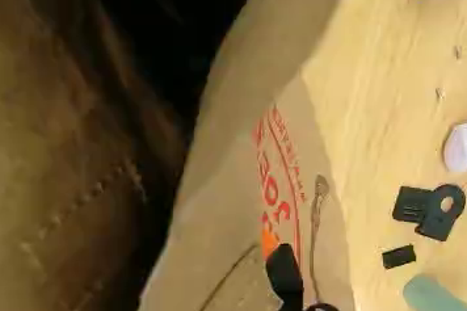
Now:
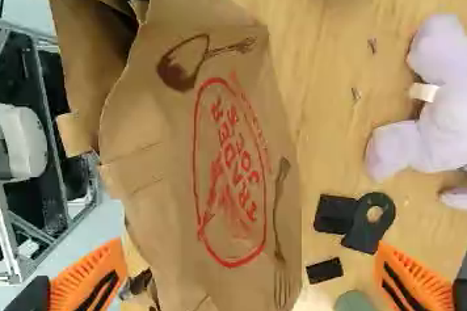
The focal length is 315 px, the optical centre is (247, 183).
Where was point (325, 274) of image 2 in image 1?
[400, 260]
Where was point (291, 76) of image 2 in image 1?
[386, 78]
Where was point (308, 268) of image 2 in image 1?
[385, 254]
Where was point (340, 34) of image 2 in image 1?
[430, 41]
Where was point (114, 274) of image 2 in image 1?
moved
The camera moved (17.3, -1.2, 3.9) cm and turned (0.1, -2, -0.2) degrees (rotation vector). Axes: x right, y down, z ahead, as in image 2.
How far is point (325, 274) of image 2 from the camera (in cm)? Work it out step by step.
In image 1: (400, 260)
Lens distortion: small
With the camera's turn undone = (400, 260) rotated by (-0.1, 2, 0.2) degrees = (414, 263)
Disparity in x = 414 - 325 = 89 px
Pixels from centre = 414 - 247 = 167 px
Depth = (focal length × move right - pixels from centre × move ahead) / disparity = (315 × 17.3 - 167 × 3.9) / 89 = (5449.5 - 651.3) / 89 = 4798.2 / 89 = 53.9 cm
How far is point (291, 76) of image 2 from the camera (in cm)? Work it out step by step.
In image 1: (386, 78)
Lens distortion: small
With the camera's turn undone = (386, 78) rotated by (-0.1, 2, 0.2) degrees = (400, 77)
Disparity in x = 400 - 291 = 109 px
Pixels from centre = 400 - 247 = 153 px
Depth = (focal length × move right - pixels from centre × move ahead) / disparity = (315 × 17.3 - 153 × 3.9) / 109 = (5449.5 - 596.7) / 109 = 4852.8 / 109 = 44.5 cm
